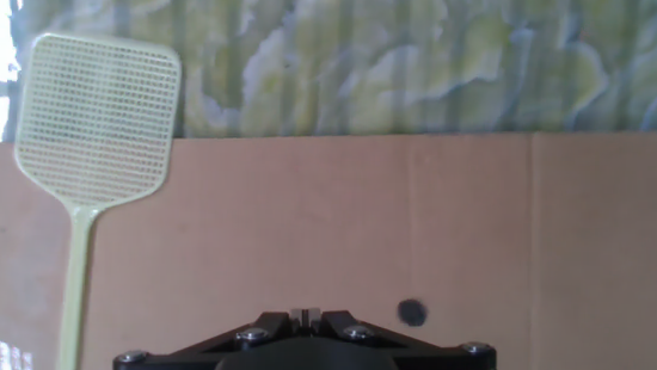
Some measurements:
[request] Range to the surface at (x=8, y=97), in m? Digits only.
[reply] 0.386
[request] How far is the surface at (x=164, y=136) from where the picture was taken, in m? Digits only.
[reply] 0.386
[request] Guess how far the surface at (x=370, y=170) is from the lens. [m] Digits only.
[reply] 0.392
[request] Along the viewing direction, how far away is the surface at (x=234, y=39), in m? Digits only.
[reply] 0.383
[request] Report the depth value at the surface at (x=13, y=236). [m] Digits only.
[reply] 0.394
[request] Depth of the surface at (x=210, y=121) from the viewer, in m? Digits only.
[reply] 0.391
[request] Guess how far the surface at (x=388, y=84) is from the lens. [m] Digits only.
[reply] 0.390
